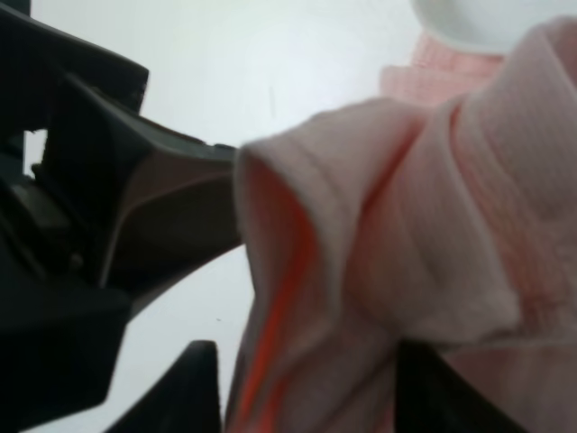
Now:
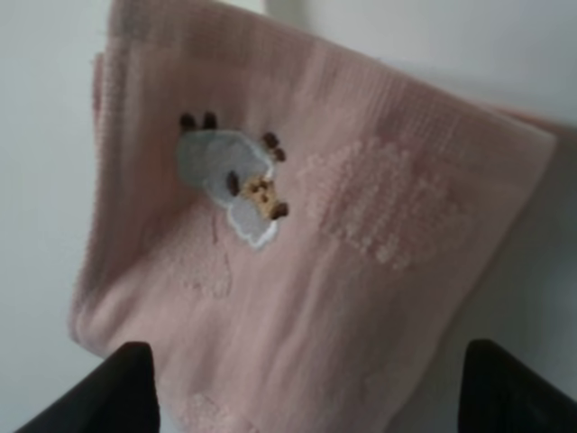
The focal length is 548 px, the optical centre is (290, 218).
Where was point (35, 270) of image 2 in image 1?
[174, 309]
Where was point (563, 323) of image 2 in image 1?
out of view
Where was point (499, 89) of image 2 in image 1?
out of view
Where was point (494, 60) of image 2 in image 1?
out of view
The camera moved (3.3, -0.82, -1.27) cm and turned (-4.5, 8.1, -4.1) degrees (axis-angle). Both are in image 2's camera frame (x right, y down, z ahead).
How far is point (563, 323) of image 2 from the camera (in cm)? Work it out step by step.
Match in image 1: out of view, so can't triangulate
Depth by eye ~ 14.9 cm
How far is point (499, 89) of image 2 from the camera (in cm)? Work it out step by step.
Match in image 1: out of view, so can't triangulate
Depth by eye ~ 15.7 cm
